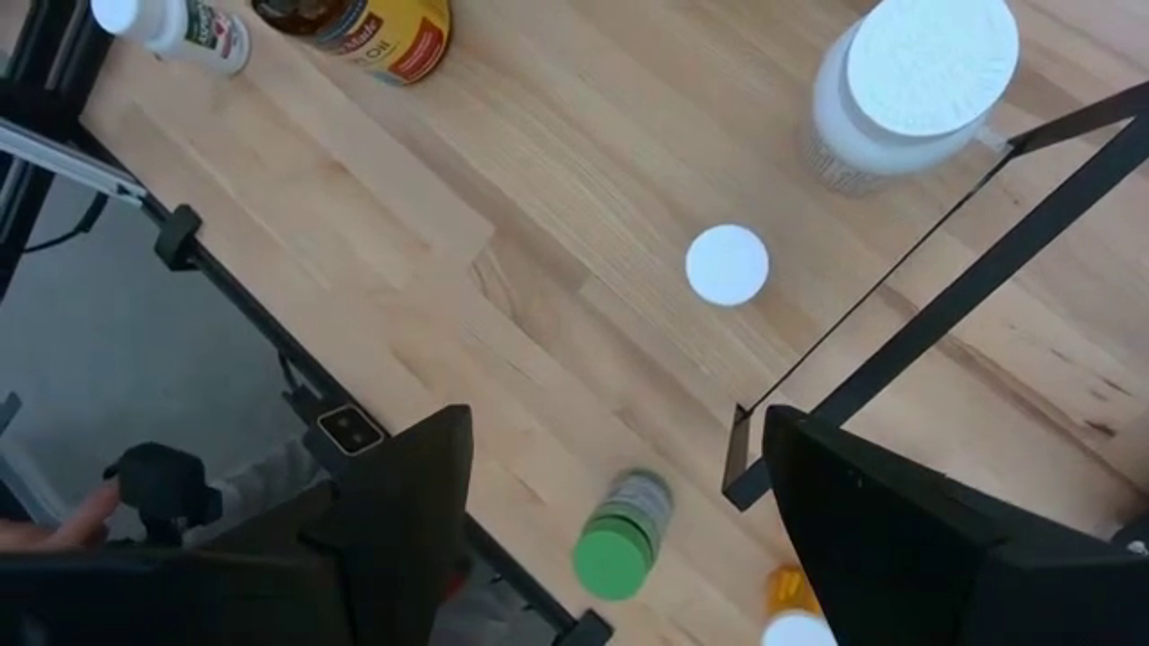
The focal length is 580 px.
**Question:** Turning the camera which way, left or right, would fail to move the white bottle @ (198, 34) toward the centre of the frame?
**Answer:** right

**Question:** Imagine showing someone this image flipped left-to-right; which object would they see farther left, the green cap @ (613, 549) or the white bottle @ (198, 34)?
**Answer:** the green cap

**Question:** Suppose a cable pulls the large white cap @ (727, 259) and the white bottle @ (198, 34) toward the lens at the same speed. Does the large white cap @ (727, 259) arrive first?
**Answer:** yes

